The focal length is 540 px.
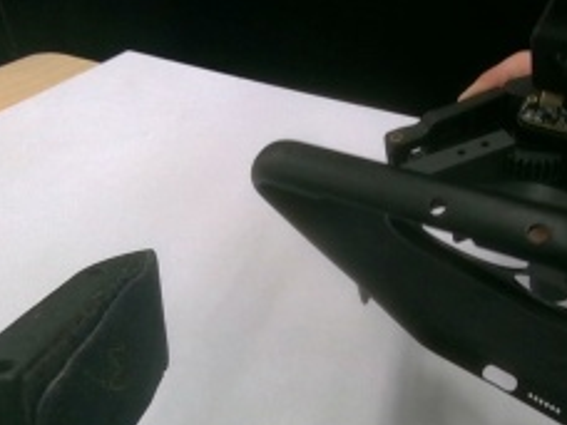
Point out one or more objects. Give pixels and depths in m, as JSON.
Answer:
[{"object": "case", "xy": [456, 277], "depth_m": 0.127}]

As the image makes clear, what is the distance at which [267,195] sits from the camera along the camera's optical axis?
4.73 inches

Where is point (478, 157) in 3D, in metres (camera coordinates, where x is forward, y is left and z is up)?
(0.193, -0.072, 0.020)

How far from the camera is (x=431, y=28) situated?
90.7 cm

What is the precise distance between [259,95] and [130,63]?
0.134 meters

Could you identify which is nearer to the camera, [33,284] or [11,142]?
[33,284]

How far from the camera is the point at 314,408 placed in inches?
9.52

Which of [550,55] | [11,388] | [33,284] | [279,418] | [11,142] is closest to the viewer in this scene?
[11,388]

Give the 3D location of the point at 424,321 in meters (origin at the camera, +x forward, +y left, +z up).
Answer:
(0.154, -0.041, -0.032)

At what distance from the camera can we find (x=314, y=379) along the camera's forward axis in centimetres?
25.6

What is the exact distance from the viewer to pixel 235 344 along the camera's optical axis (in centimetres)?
27.1

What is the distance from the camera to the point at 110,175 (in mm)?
389

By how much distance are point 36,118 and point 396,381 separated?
346mm

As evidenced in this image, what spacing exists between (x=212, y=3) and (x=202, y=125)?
694mm

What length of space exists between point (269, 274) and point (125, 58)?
1.130 ft

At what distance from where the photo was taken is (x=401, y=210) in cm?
10.0

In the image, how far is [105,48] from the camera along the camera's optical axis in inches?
49.05

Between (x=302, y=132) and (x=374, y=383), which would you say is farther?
(x=302, y=132)
